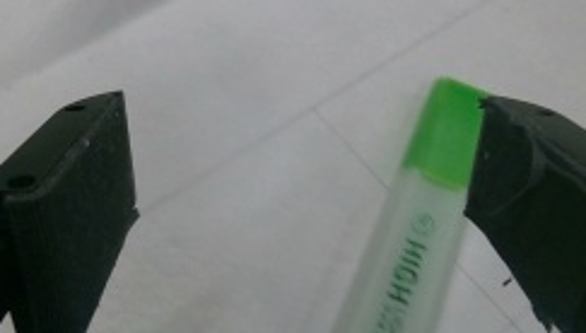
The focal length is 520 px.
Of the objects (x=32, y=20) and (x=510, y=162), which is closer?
(x=510, y=162)

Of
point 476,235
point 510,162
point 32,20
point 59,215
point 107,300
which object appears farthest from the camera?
point 32,20

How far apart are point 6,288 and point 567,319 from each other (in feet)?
0.29

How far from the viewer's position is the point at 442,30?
210 mm

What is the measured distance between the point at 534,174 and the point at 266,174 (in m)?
0.10

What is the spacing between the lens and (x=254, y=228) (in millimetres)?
162

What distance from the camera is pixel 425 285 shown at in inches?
5.76

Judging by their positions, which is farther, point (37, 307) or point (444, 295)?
point (444, 295)

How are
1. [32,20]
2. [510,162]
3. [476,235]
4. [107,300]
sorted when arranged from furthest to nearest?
[32,20]
[476,235]
[107,300]
[510,162]

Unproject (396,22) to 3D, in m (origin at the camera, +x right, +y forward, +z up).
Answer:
(0.041, 0.210, 0.057)

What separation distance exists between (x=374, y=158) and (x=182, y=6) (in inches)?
3.80

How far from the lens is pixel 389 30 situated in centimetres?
20.7

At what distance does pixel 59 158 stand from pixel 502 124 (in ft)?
0.26

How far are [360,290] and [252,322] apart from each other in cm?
3.2

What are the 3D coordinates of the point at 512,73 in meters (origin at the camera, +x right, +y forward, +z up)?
(0.083, 0.202, 0.035)

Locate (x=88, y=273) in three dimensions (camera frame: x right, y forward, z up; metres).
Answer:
(-0.035, 0.086, -0.018)

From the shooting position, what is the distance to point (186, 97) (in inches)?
7.22

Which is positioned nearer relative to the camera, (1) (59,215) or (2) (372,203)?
(1) (59,215)

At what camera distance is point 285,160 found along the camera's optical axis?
175 mm

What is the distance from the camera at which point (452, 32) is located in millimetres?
209

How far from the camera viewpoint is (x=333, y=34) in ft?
0.67

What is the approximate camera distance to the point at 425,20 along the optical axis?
211 mm

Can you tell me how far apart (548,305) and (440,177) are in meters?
0.07
